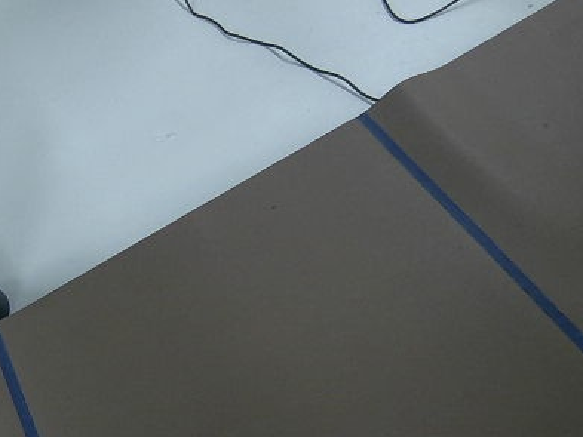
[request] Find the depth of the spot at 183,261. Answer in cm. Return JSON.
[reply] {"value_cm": 61.6}
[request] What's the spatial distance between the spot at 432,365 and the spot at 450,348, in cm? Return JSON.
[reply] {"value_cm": 2.0}
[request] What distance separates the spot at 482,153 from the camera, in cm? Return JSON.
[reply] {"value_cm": 64.0}
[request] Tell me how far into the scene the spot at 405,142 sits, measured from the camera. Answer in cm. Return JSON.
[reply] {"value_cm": 65.7}
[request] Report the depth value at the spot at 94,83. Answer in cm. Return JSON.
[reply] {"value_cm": 91.0}
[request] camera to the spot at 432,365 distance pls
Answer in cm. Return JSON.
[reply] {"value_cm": 53.6}
